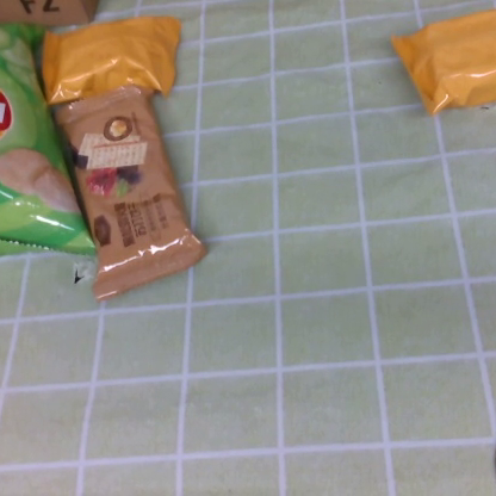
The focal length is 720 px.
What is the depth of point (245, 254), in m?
0.395
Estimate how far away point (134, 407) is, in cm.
35.9
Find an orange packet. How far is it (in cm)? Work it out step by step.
Position in the image: (476, 55)
Edge pixels: (468, 15), (486, 103)
Size in pixels = sqrt((486 - 468)^2 + (103 - 15)^2) = 90 px
Real size ≈ 5.6 cm
Distance = focal length * real size / size in pixels = 720 * 5.6 / 90 = 44.8 cm
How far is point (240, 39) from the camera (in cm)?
48.7
